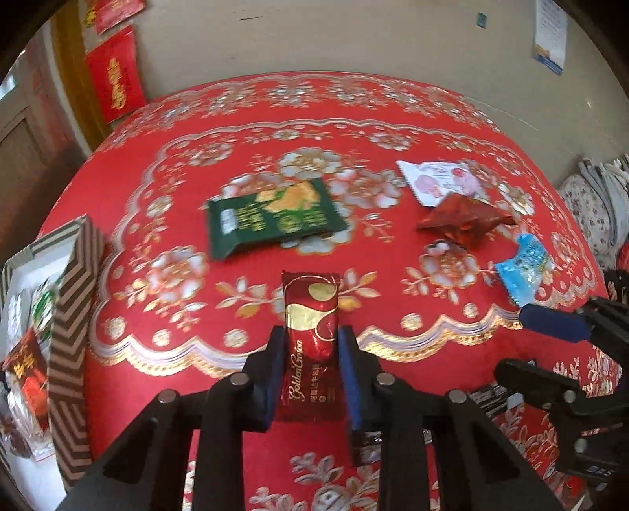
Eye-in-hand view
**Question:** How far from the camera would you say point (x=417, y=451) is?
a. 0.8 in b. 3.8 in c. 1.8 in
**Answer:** c

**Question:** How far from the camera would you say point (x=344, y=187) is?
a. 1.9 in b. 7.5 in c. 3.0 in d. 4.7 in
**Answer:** b

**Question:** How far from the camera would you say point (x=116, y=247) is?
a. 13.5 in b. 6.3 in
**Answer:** b

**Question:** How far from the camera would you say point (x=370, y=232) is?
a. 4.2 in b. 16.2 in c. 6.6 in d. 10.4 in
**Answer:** c

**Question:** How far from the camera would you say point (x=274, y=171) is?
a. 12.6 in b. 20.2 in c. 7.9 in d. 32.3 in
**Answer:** c

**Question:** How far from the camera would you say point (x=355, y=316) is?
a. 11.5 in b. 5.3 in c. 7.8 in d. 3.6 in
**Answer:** b

